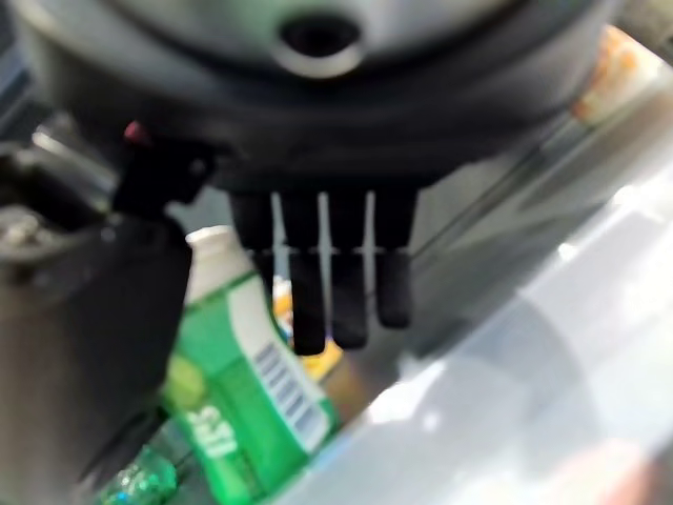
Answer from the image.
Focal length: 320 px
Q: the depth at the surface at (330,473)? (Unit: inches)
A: It's about 3.6 inches away.
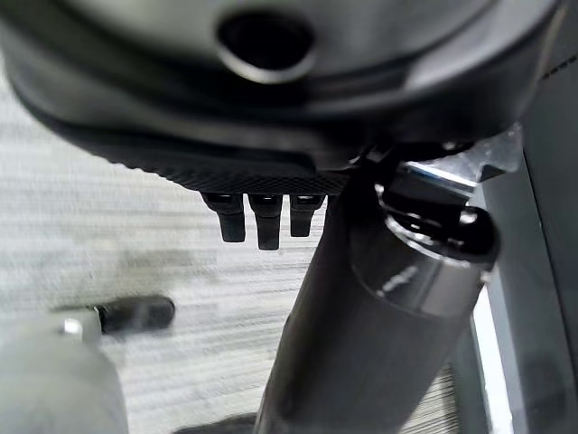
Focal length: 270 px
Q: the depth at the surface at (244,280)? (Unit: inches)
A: It's about 24.6 inches away.
